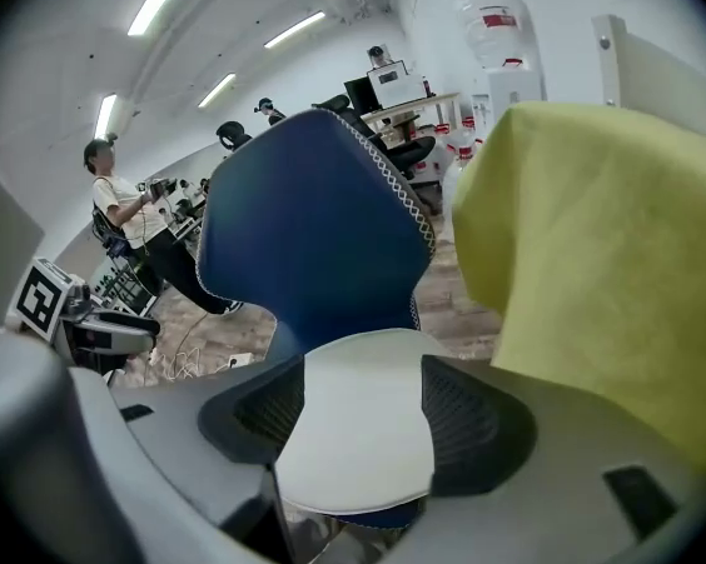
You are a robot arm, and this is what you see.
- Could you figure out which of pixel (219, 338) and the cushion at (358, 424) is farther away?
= pixel (219, 338)
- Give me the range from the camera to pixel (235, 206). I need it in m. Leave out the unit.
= 0.295
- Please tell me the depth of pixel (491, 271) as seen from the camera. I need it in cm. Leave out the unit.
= 22.8
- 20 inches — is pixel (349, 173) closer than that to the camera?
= yep
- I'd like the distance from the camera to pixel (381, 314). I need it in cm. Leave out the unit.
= 40.4
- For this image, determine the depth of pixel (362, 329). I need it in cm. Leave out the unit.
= 41.7
